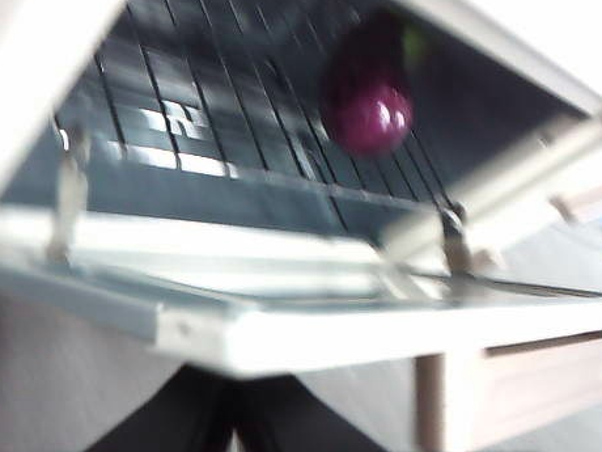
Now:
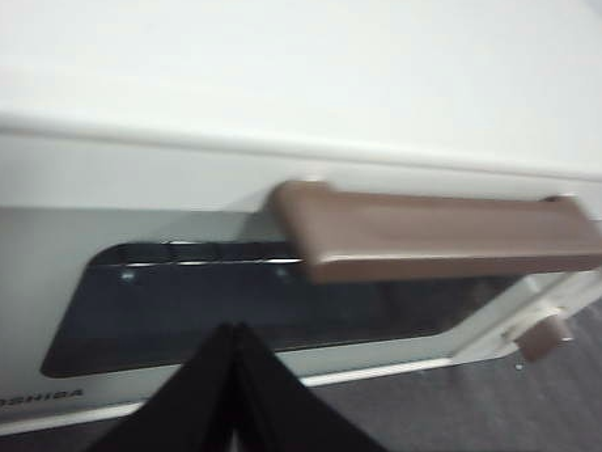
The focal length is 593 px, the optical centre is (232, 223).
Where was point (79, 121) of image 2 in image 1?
out of view
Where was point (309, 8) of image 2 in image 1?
out of view
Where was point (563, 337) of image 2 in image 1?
[489, 259]
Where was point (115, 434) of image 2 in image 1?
on the gripper
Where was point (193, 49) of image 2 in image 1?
out of view
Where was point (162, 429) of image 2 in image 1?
on the gripper
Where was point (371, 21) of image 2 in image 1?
out of view
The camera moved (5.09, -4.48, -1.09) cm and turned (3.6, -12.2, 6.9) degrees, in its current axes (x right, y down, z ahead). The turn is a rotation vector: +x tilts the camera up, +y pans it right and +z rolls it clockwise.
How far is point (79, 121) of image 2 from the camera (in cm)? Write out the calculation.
Match in image 1: out of view, so can't triangulate
Depth ≈ 12.3 cm
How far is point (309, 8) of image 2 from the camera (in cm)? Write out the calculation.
Match in image 1: out of view, so can't triangulate
Depth ≈ 19.9 cm
